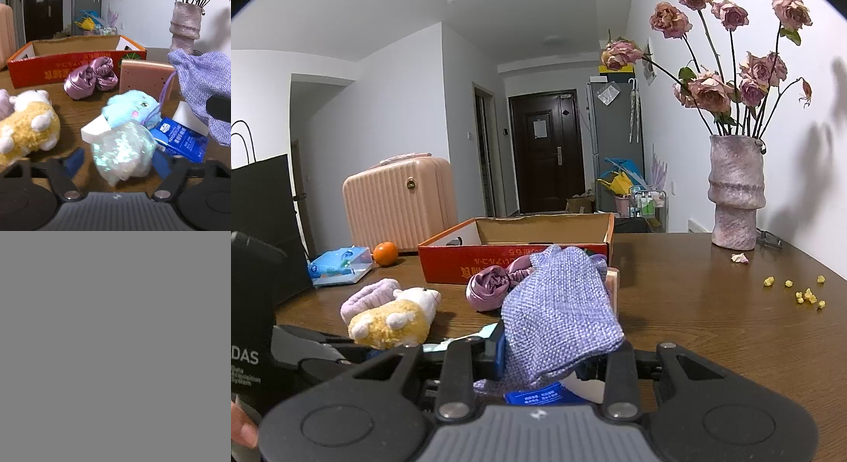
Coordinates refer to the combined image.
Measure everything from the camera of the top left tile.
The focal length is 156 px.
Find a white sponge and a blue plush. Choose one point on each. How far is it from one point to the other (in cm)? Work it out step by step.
White sponge: at (94, 130), depth ≈ 19.6 cm
Blue plush: at (131, 107), depth ≈ 21.4 cm
Gap in the image plane ≈ 5.7 cm
Depth gap = 21.4 - 19.6 = 1.8 cm
Straight-line distance = √(gap in the image plane² + depth gap²) = √(5.7² + 1.8²) = 6.0 cm
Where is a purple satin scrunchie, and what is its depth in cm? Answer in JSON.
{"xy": [90, 78], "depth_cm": 27.6}
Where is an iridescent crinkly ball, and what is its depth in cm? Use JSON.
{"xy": [123, 151], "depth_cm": 12.9}
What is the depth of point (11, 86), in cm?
32.3
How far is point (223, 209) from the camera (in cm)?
4.0
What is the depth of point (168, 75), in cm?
26.8
